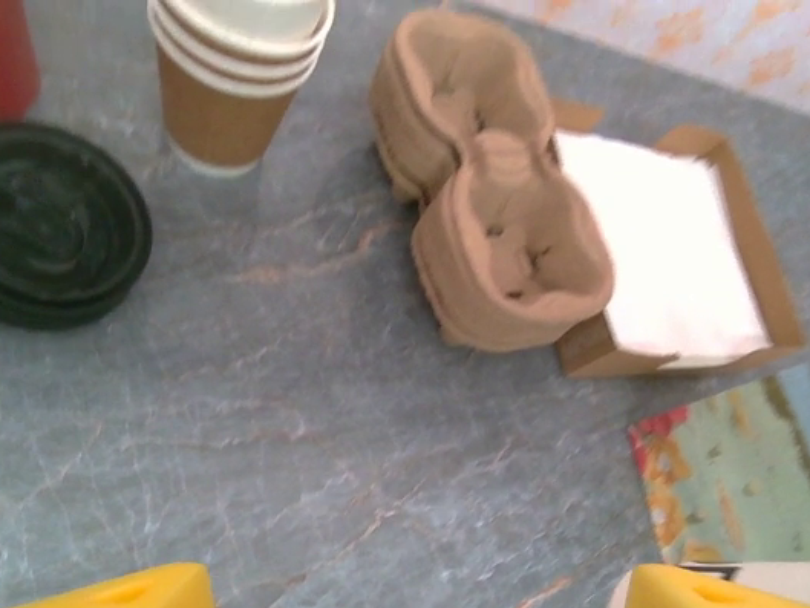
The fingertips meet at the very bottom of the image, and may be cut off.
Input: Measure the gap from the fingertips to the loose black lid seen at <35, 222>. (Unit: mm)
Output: 282 mm
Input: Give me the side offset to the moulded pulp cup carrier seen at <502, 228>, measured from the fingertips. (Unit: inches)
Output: 2.1 in to the right
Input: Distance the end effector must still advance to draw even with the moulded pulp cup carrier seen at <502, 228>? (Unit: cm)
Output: 32.4 cm
